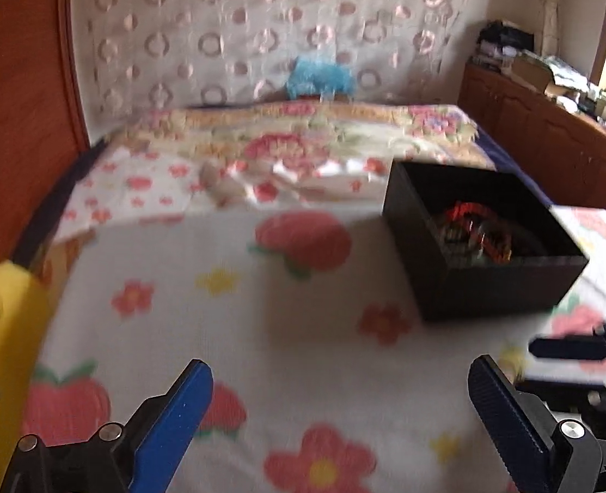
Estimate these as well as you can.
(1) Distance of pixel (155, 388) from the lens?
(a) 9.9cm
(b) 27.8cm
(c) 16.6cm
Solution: (c) 16.6cm
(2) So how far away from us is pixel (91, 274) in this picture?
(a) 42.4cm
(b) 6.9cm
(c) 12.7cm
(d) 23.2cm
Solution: (d) 23.2cm
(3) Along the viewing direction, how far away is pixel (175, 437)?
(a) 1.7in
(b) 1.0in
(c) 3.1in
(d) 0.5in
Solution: (c) 3.1in
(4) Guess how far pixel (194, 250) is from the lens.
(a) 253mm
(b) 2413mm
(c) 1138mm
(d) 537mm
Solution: (a) 253mm
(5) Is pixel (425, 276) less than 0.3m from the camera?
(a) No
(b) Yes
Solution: (b) Yes
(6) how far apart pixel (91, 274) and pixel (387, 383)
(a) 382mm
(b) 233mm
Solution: (b) 233mm
